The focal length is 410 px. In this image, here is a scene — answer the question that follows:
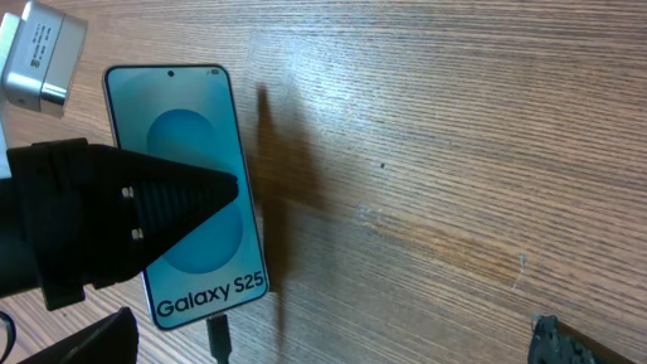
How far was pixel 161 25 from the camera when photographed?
1.009 ft

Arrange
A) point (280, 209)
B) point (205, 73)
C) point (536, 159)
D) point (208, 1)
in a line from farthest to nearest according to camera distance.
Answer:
point (208, 1), point (280, 209), point (205, 73), point (536, 159)

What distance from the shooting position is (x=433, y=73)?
0.682 feet

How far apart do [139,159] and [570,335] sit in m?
0.183

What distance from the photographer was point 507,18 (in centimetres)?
19.1

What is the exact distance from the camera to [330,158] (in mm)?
236

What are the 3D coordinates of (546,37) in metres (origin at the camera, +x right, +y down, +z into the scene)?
(0.102, -0.066, 0.183)

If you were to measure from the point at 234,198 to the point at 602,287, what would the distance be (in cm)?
18.2

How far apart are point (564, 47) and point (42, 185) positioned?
0.760 feet

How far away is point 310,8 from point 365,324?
186 millimetres

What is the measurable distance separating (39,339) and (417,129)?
0.404 m

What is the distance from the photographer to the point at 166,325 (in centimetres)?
21.4

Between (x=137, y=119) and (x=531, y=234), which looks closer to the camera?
(x=531, y=234)

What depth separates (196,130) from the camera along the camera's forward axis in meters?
0.228

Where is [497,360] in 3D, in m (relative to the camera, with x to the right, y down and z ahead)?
(0.083, 0.085, 0.191)

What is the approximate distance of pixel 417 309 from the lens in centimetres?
21.0

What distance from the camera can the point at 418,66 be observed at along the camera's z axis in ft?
0.695

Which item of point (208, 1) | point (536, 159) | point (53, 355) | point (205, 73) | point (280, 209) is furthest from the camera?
point (208, 1)

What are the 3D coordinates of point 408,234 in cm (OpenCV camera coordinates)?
(4.5, 2.8, 21.3)

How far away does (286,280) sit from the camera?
0.820 feet

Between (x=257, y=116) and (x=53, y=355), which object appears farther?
(x=257, y=116)

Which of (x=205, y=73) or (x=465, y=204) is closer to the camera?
(x=465, y=204)

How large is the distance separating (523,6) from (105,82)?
0.679 feet
